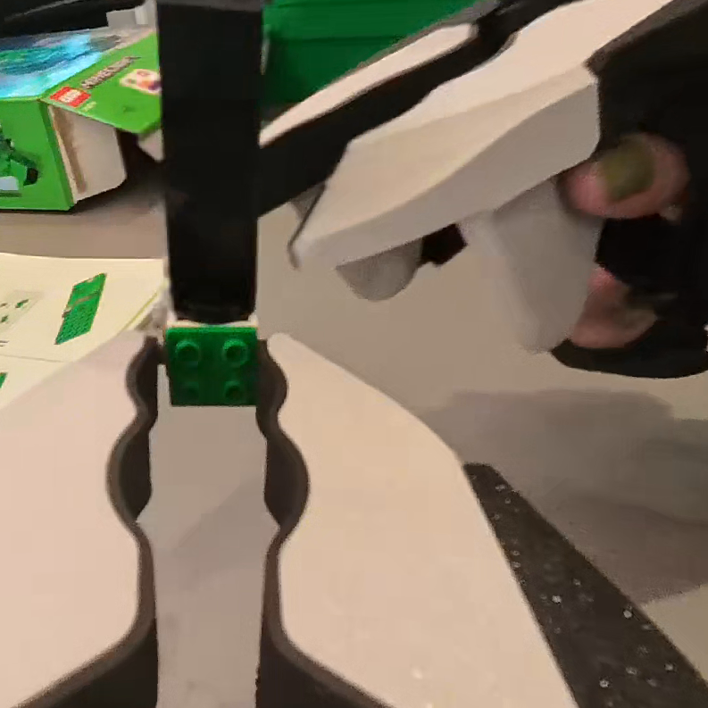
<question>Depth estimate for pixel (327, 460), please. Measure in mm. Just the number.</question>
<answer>96</answer>
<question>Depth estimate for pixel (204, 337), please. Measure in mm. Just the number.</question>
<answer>125</answer>
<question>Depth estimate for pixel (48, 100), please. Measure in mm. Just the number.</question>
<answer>427</answer>
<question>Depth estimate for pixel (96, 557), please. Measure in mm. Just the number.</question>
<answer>75</answer>
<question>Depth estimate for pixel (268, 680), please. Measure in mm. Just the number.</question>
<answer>74</answer>
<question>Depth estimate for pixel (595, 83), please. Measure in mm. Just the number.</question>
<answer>131</answer>
